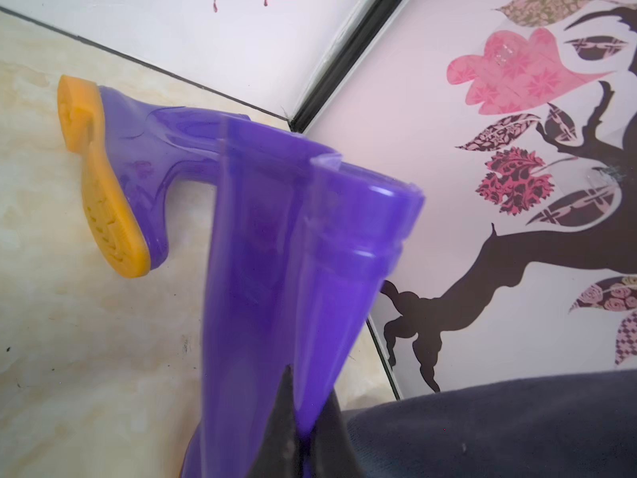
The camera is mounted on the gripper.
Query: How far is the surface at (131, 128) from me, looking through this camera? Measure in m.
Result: 0.284 metres
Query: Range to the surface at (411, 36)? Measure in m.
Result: 0.511 metres
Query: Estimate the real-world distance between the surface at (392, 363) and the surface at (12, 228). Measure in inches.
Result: 22.1 inches
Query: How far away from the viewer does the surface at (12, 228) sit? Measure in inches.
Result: 8.7 inches
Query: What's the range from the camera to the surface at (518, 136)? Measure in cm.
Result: 39.1 centimetres
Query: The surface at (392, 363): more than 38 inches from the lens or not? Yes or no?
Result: no
